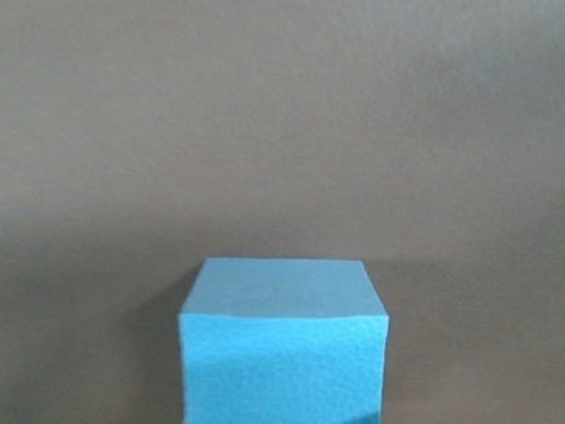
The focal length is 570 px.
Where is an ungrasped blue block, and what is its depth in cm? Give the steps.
Pixel: (281, 376)
Edges: (181, 376), (382, 378)
Size in the image = √((382 − 181)² + (378 − 376)²) = 201 px
Real size ≈ 5.4 cm
Depth = focal length × real size / size in the image = 570 × 5.4 / 201 = 15.3 cm
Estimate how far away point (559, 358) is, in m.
0.225
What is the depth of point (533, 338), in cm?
22.3
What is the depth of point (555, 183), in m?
0.210
